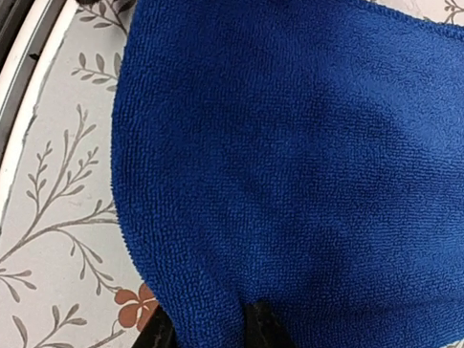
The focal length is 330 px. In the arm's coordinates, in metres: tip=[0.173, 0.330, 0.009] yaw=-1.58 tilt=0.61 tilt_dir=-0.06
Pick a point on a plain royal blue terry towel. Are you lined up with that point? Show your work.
Plain royal blue terry towel: at (313, 136)
Where the gripper would land if lowered straight down: (211, 314)
Error right in the image ≈ 0.033 m
Error up in the image ≈ 0.055 m
Image right, in the arm's axes = (cos(yaw), sin(yaw)) = (cos(-1.58), sin(-1.58)) = (-0.009, -1.000)
Image up, in the arm's axes = (-sin(yaw), cos(yaw)) = (1.000, -0.009)
Move = error right × image right + error up × image up = 0.033 × (-0.009, -1.000) + 0.055 × (1.000, -0.009) = (0.055, -0.033) m
Goal = tip + move = (0.173, 0.330) + (0.055, -0.033) = (0.228, 0.297) m
Length of the move = √(0.055² + (-0.033)²) = 0.064 m
Lined up (within 0.02 m)? 0.064 ≥ 0.02, so no
